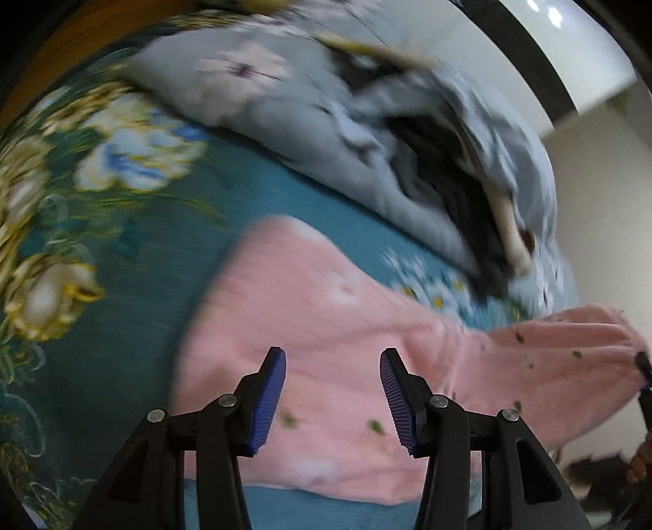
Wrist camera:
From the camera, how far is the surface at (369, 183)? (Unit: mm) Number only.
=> 295
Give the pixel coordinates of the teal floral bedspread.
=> (135, 245)
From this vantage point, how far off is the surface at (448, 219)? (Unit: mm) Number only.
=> 356
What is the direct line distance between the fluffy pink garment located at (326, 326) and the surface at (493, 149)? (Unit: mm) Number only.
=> 335
